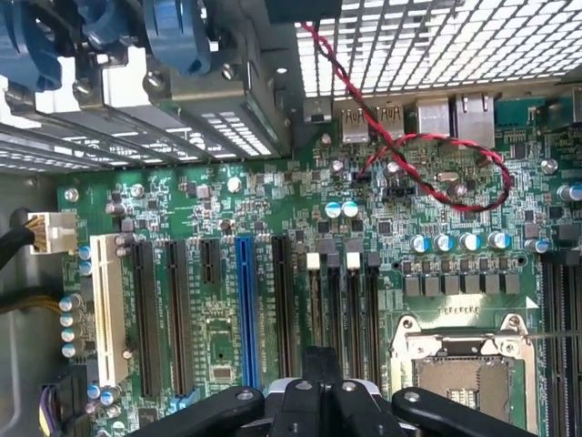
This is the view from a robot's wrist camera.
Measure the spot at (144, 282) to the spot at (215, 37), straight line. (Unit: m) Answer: 0.153 m.
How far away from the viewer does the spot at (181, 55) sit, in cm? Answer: 8.4 cm.
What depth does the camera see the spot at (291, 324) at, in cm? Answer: 20.0 cm.
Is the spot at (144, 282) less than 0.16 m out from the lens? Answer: No.
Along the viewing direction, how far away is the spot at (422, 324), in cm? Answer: 19.8 cm.
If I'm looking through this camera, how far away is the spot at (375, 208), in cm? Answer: 19.9 cm.
